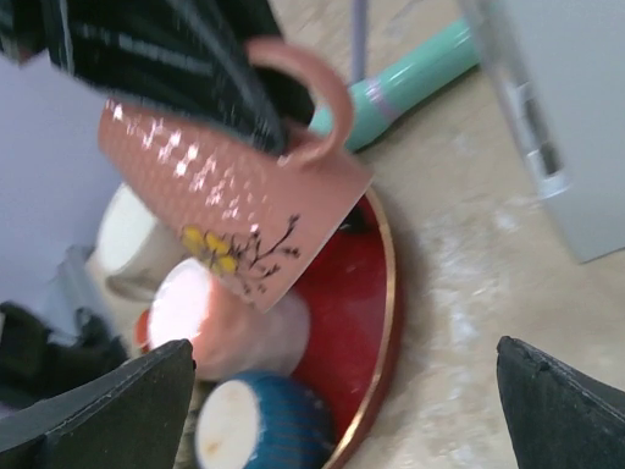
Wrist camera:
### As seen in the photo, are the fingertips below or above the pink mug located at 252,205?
below

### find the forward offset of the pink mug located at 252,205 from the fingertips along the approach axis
7.5 centimetres

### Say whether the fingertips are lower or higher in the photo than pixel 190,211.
lower

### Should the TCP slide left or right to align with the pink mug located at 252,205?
left

